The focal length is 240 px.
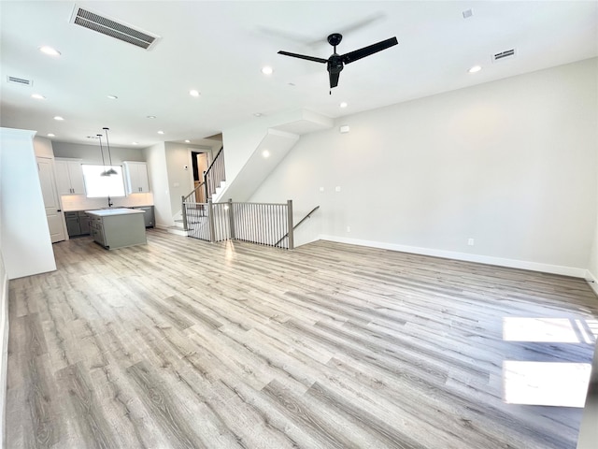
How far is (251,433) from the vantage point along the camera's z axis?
1.48m

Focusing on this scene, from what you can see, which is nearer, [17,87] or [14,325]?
[14,325]

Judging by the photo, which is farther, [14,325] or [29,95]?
[29,95]

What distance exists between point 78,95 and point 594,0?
6848 millimetres

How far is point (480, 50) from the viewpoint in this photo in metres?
3.10

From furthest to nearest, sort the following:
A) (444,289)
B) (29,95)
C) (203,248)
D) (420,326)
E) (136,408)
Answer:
(203,248) → (29,95) → (444,289) → (420,326) → (136,408)

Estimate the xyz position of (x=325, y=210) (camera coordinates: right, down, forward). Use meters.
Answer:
(0.71, -0.39, 6.49)

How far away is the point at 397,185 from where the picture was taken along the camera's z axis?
5.24 meters

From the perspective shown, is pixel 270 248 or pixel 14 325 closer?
pixel 14 325

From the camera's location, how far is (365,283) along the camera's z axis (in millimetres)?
3654

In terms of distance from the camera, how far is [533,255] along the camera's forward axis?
397cm

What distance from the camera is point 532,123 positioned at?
3.79 metres

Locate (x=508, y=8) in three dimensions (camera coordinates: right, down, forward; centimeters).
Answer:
(205, -210, 238)

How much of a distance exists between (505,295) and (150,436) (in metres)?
4.02

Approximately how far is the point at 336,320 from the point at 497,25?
3636 mm

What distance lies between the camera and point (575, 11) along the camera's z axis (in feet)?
7.99

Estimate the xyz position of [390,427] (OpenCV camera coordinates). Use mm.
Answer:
(561, 1251, 1501)

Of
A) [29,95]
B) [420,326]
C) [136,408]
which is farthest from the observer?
[29,95]

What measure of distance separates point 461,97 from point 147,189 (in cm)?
1034

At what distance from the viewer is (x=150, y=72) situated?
3.44 m

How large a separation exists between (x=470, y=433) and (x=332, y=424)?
2.69 feet

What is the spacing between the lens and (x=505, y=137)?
13.2 ft

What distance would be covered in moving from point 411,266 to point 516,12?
11.4ft
